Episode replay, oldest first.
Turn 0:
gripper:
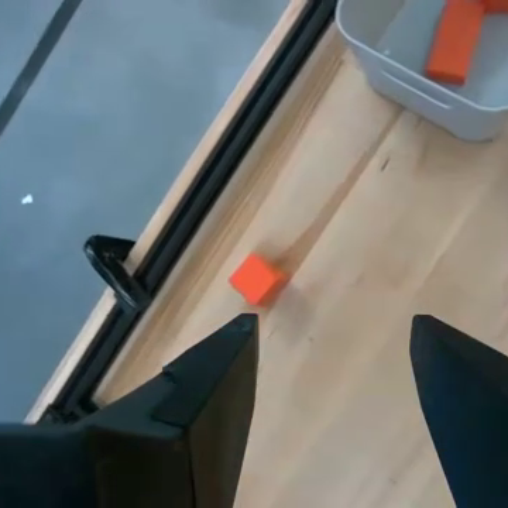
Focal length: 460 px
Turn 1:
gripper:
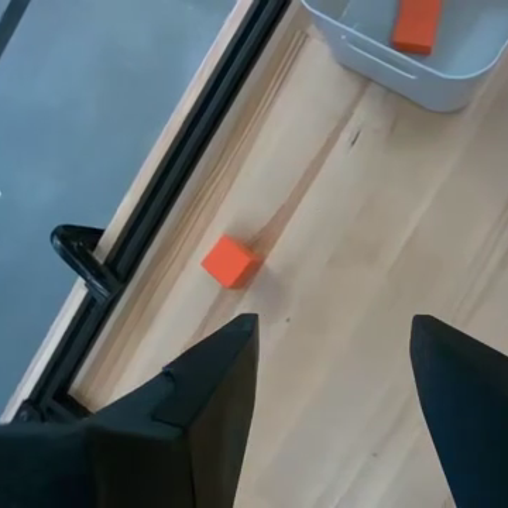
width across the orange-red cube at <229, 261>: 0.038 metres.
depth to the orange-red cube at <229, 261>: 0.351 metres.
